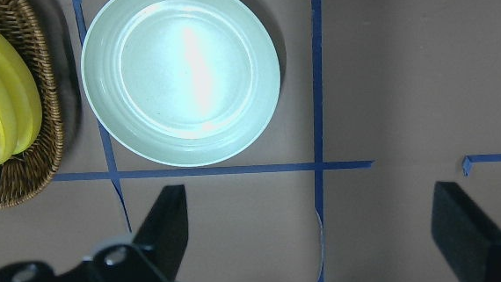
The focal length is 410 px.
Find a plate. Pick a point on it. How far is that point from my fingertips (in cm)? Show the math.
Where the fingertips would meet: pixel (308, 193), depth ≈ 15.9 cm
Plate: pixel (181, 72), depth ≈ 42.7 cm
Forward = object depth - fingertip depth = 42.7 - 15.9 = 26.8 cm
Right of the fingertips ≈ -11.3 cm
Down from the fingertips ≈ -6.1 cm
Straight-line distance = √(forward² + right² + down²) = √(26.8² + (-11.3)² + (-6.1)²) = 29.7 cm
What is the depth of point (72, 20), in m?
0.415
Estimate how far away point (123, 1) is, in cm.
38.8
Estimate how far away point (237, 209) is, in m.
0.495
